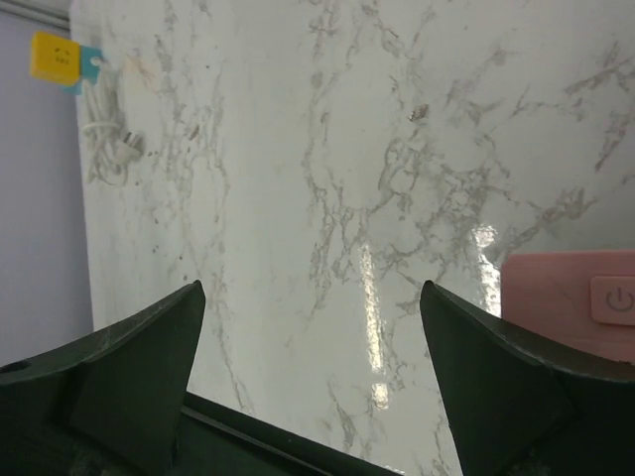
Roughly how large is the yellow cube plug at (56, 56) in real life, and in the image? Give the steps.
Physical size ~ 7.2 cm
Opposite edges: (50, 80), (61, 38)
Size in the image = sqrt((61 - 50)**2 + (80 - 38)**2) = 43 px
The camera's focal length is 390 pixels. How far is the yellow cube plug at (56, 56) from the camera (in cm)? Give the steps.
Distance = focal length * physical size / size in the image = 390 * 7.2 / 43 = 65.3 cm
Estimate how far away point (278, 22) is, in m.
0.32
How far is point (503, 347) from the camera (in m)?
0.09
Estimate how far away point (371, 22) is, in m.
0.25
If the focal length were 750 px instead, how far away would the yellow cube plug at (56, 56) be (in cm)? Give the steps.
Distance = focal length * physical size / size in the image = 750 * 7.2 / 43 = 125.6 cm
